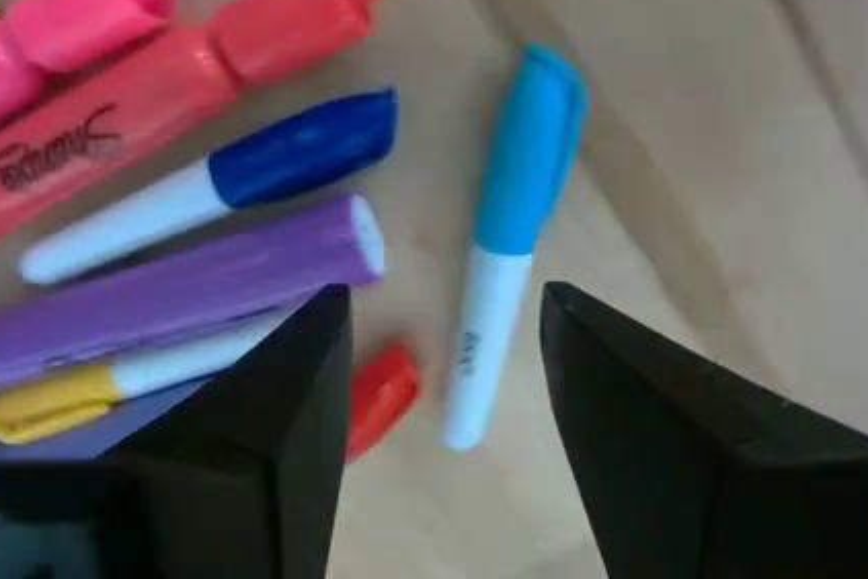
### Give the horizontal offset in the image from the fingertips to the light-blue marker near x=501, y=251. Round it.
Right 1 cm

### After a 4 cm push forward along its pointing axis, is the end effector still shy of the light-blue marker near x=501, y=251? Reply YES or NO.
NO

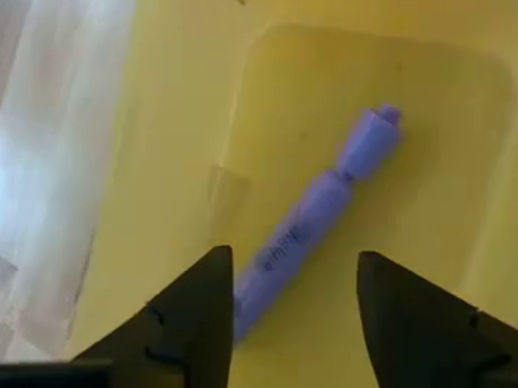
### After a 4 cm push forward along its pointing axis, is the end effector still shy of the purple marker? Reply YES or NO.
YES

